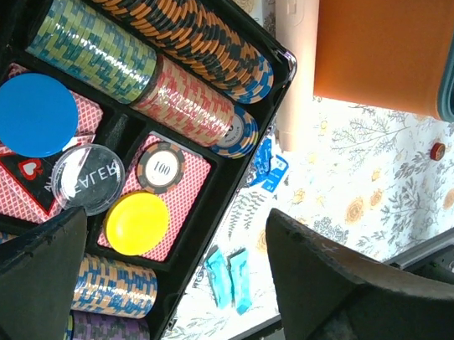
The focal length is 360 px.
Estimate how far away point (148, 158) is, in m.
0.26
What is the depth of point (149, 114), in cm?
23.8
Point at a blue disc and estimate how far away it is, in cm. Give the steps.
Location: (34, 110)
Edges: (0, 87), (67, 142)
Span in the image = √((67 - 0)² + (142 - 87)²) = 87 px
Actual span ≈ 4.9 cm
Depth = focal length × actual span / span in the image = 360 × 4.9 / 87 = 20.3 cm
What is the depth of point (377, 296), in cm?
6.4
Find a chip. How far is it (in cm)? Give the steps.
Location: (160, 169)
Edges: (149, 191), (172, 144)
Span in the image = √((172 - 149)² + (191 - 144)²) = 52 px
Actual span ≈ 3.8 cm
Depth = focal length × actual span / span in the image = 360 × 3.8 / 52 = 26.3 cm
